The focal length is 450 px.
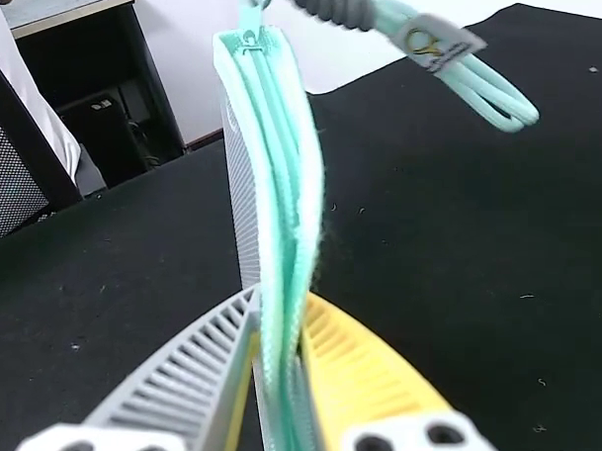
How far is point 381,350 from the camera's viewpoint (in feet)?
0.304

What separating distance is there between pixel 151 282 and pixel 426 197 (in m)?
0.234

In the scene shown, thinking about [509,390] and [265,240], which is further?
[509,390]

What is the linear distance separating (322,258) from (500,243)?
130 millimetres

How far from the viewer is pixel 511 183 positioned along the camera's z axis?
14.54 inches

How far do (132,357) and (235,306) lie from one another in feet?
0.764

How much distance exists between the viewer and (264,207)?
11.4 centimetres

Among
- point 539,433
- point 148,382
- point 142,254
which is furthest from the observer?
point 142,254

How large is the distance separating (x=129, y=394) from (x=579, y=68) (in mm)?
538

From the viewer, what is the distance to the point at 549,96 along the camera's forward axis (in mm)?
445

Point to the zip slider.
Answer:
(250, 39)

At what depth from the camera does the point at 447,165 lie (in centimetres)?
39.7

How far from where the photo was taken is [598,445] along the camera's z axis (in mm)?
234

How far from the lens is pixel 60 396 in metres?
0.299

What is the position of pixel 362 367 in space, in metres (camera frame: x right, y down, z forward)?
(0.012, 0.028, 0.088)

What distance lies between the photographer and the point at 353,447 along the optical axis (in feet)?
0.227

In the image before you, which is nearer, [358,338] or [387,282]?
[358,338]

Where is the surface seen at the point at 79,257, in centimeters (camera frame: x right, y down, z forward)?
(-19.2, 2.8, 39.0)
